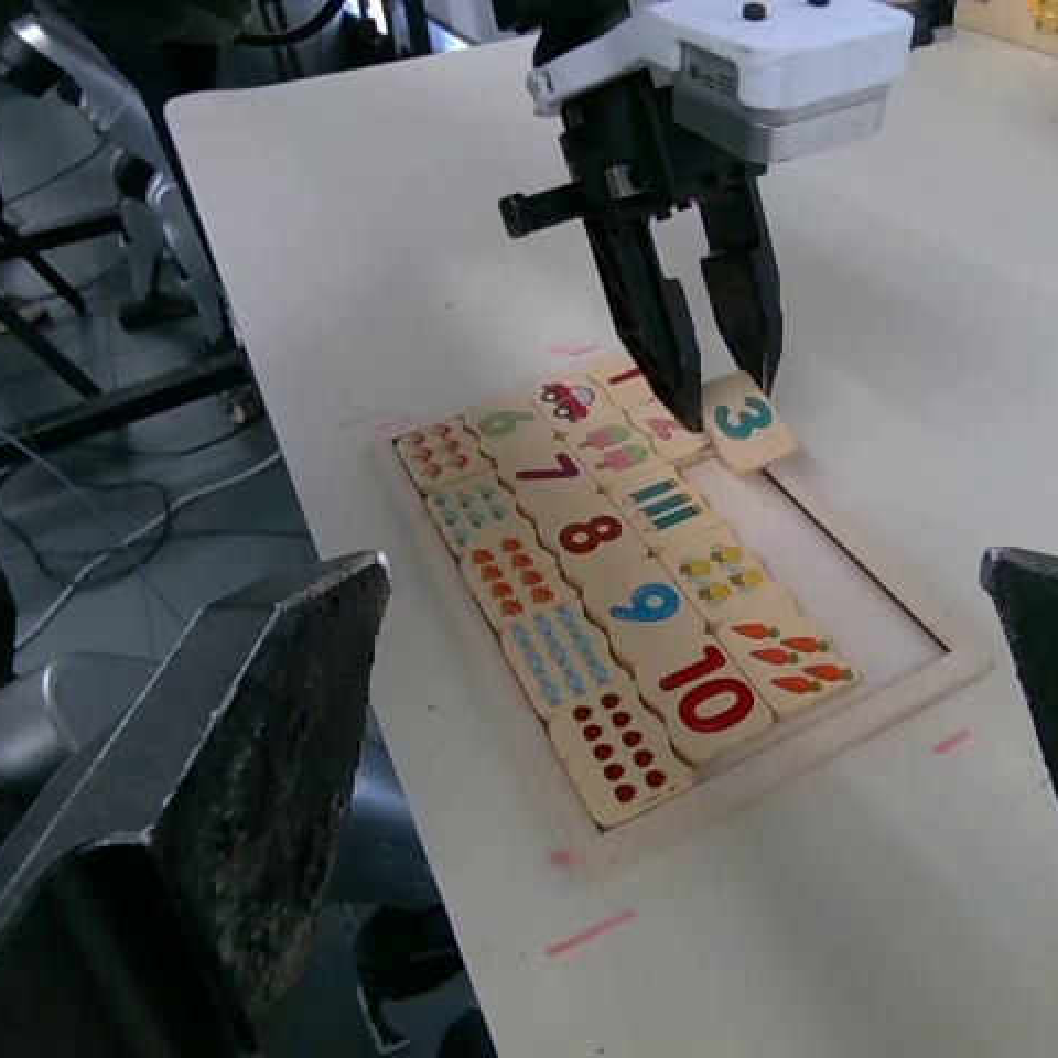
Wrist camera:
> Is the pixel column number of the puzzle board located at (792, 649) lower than that of the image's centre column?
No.
> If the photo were flipped horizontally, which side would the puzzle board located at (792, 649) be on, left or right?
Left.
